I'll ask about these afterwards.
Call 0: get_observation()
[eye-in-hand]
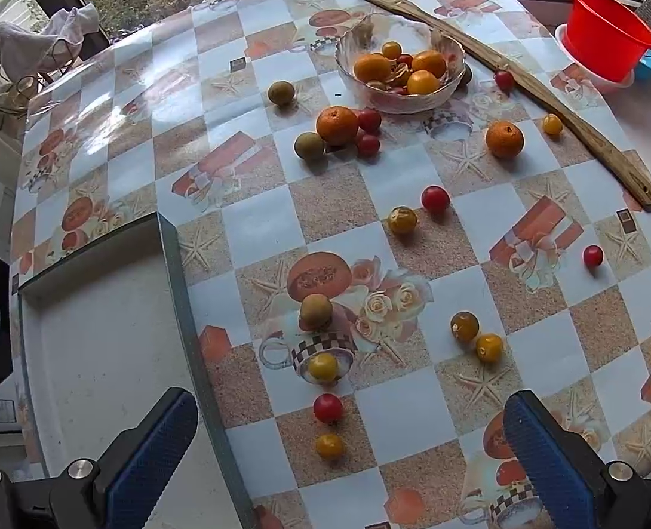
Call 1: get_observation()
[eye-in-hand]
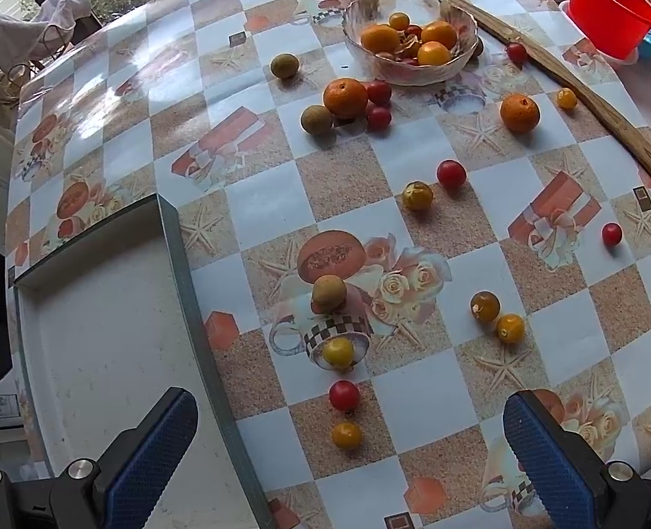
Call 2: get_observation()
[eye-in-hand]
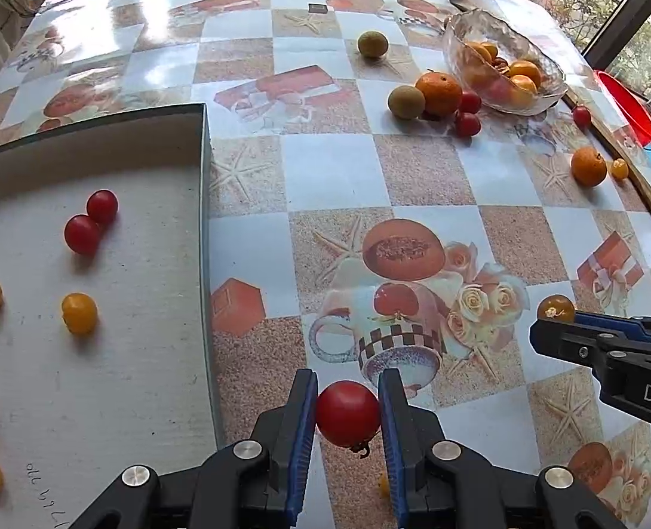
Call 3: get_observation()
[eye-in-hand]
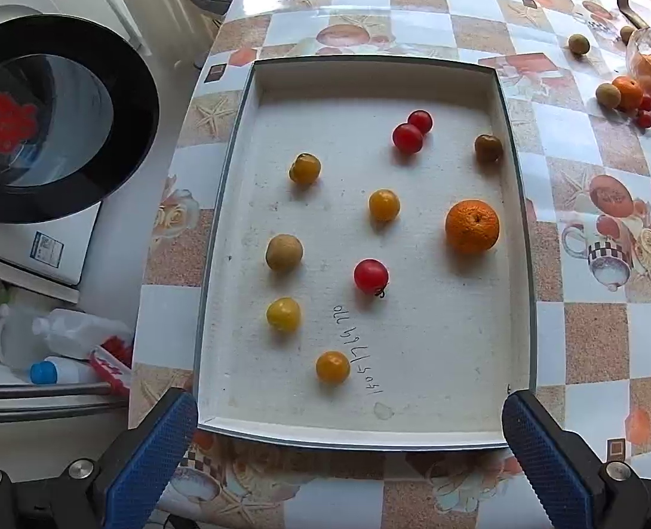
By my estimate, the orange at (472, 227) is 22 centimetres from the camera.
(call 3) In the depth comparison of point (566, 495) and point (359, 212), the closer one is point (566, 495).
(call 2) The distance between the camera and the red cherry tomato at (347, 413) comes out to 10 centimetres.
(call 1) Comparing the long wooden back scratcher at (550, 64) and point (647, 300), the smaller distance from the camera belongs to point (647, 300).
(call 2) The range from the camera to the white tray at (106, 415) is 16 centimetres.
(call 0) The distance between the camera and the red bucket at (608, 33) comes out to 71 centimetres.
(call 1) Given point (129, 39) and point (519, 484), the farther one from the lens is point (129, 39).
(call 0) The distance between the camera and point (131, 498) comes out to 7 centimetres.
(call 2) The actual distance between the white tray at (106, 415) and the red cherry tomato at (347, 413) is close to 14 centimetres.
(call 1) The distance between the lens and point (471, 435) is 24 centimetres.
